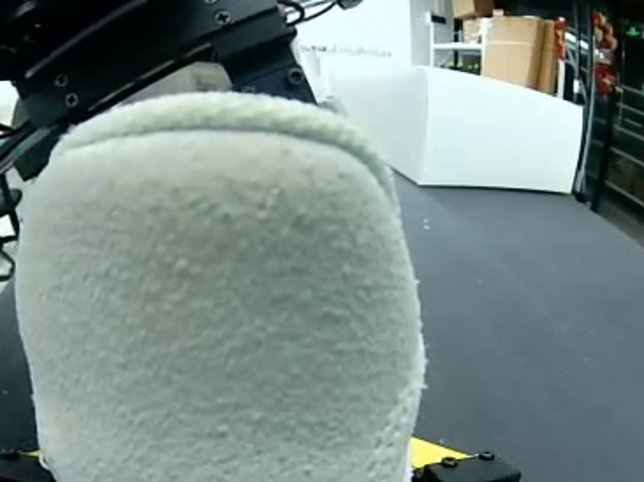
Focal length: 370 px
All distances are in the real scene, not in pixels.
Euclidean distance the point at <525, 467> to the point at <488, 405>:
3.5 cm
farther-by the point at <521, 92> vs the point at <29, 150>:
31.8 cm
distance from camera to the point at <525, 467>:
11.4 cm
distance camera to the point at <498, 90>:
39.8 cm
